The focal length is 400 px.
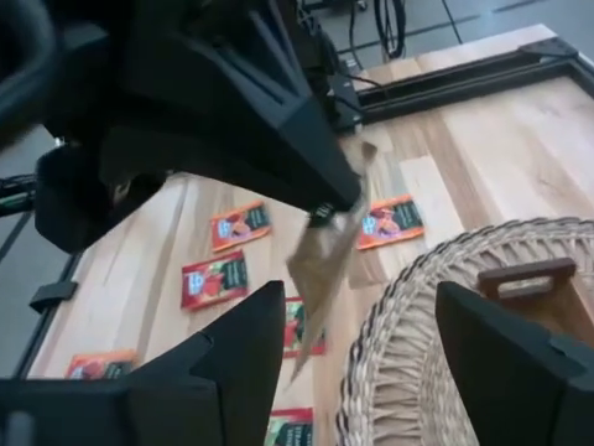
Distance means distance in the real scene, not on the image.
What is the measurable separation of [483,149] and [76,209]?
1.564 ft

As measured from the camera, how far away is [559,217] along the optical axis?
0.392m

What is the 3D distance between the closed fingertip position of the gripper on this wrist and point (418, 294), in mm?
293

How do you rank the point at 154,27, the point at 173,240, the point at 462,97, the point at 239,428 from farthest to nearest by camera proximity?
the point at 462,97
the point at 173,240
the point at 154,27
the point at 239,428

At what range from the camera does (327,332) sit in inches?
15.07

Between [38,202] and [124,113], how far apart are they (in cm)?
6.2

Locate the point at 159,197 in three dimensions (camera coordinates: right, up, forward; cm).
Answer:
(-20.7, 3.8, 62.1)

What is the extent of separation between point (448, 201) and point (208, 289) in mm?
291

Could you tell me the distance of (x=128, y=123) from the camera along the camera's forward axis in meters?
0.123

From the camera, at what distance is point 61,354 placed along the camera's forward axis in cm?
45.8

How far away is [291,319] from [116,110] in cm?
30.8

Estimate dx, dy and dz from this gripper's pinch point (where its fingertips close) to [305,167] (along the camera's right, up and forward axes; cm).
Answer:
(-1.5, 3.6, 1.4)

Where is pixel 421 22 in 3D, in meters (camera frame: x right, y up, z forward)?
(0.867, 1.390, 2.743)

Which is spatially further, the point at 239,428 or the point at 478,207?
the point at 478,207

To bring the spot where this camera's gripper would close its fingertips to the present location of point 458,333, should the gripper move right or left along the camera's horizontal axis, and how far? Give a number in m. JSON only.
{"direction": "right", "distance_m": 0.020}

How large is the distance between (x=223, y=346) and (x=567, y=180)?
0.476 m

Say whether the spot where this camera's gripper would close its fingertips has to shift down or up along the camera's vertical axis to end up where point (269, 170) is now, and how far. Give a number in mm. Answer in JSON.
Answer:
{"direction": "up", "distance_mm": 36}

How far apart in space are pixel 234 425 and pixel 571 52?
691 mm

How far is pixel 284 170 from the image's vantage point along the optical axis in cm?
12.5

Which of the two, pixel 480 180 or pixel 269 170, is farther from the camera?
pixel 480 180

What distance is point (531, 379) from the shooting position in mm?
63

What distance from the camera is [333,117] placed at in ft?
1.959

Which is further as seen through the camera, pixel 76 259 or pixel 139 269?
pixel 76 259

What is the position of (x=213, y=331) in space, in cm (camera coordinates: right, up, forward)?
(-1.6, -2.0, 7.6)

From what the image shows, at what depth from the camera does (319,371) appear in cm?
35.9

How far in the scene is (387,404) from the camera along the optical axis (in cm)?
31.8

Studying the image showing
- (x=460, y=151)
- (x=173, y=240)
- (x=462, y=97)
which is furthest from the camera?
(x=462, y=97)
